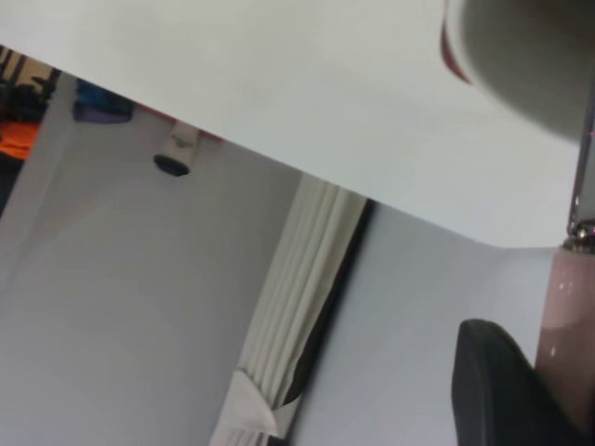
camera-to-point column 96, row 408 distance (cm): 115
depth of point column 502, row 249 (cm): 69
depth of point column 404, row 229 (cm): 91
